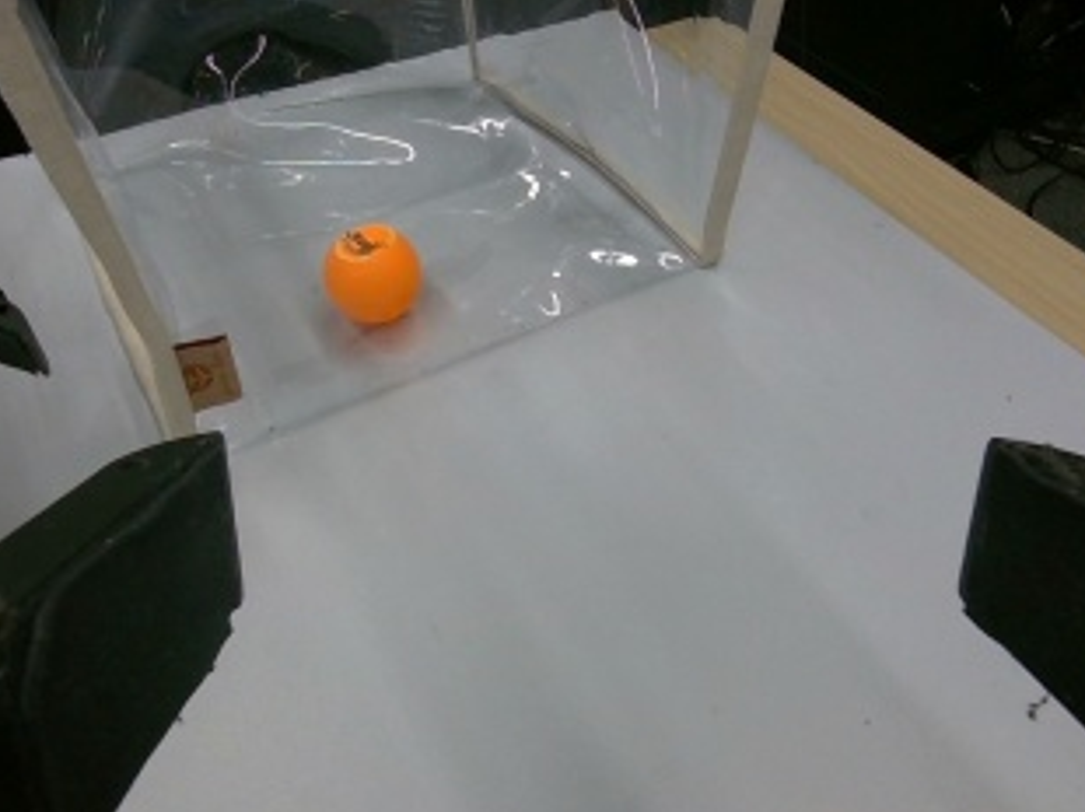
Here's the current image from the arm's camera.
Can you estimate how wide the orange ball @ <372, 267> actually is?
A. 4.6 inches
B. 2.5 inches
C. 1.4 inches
C
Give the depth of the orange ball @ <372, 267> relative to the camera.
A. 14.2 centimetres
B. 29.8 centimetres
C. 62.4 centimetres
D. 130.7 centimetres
B
